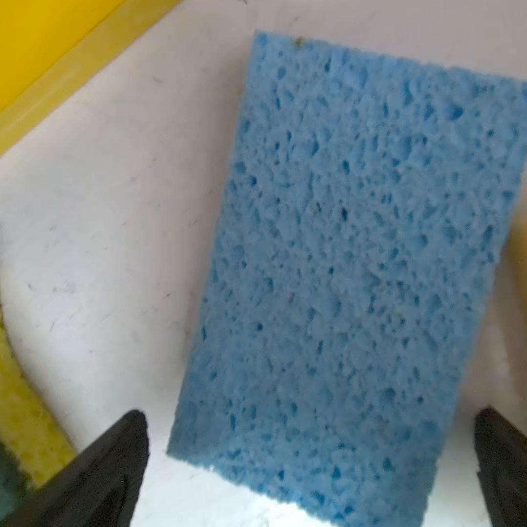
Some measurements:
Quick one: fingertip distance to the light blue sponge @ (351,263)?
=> 0.046 meters
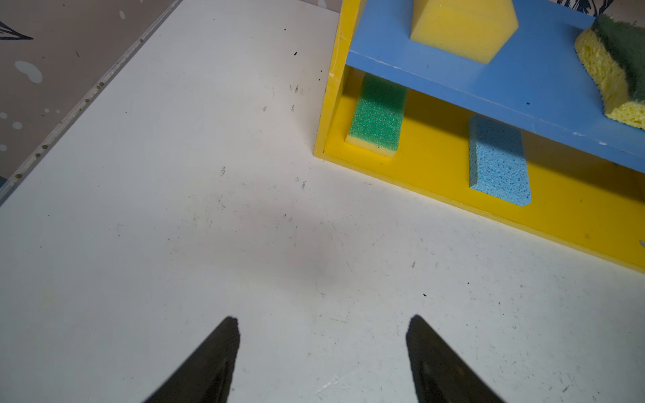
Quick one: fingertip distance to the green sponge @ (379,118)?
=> 0.267 meters
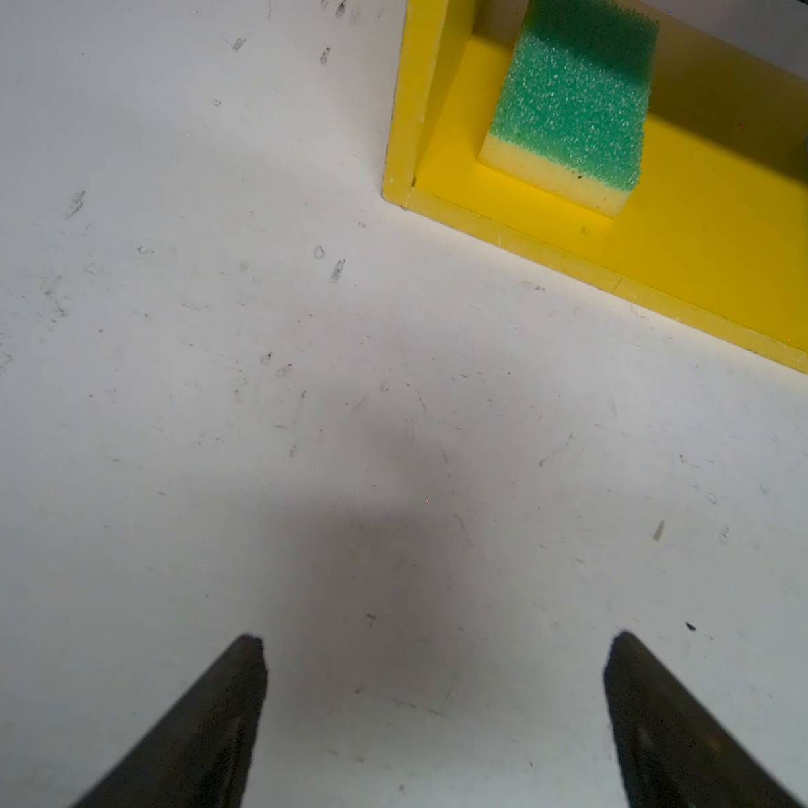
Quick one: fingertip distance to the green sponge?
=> 0.209 meters
